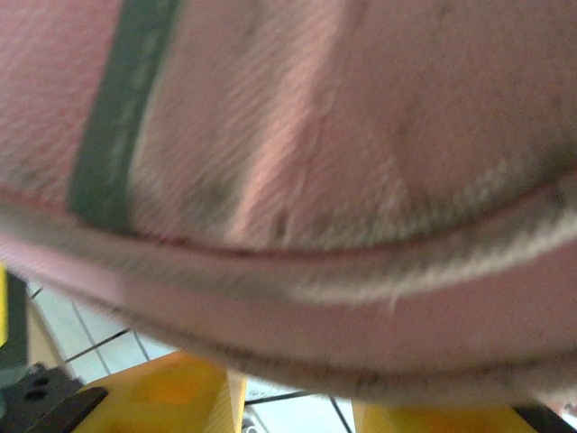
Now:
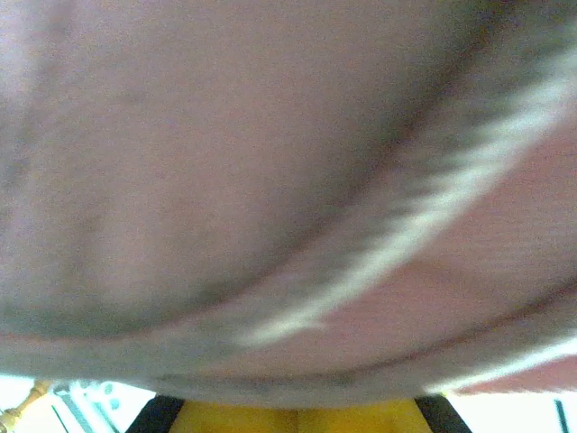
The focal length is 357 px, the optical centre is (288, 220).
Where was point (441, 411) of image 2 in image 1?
on the gripper
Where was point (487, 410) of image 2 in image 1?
out of view
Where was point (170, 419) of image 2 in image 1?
on the gripper
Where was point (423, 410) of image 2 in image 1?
on the gripper
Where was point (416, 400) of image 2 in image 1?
on the gripper
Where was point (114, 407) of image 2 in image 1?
out of view
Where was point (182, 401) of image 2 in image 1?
on the gripper
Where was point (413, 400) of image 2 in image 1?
on the gripper
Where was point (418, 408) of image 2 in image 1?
on the gripper
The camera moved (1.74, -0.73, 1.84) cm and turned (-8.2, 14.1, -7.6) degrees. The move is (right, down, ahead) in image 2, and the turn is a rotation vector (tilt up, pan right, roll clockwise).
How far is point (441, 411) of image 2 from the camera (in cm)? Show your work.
Match in image 1: it moves with the camera, so can't triangulate
Depth by eye ≈ 5.6 cm
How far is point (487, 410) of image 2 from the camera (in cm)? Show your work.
Match in image 1: out of view, so can't triangulate
Depth by eye ≈ 17.1 cm
